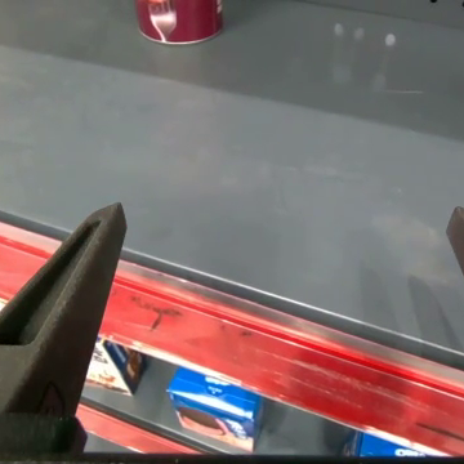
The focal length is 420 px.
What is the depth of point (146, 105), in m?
0.29
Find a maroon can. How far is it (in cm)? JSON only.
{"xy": [177, 19], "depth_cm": 34.1}
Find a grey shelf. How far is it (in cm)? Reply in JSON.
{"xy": [366, 142], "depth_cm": 27.6}
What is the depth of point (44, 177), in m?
0.25
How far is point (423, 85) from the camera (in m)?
0.32
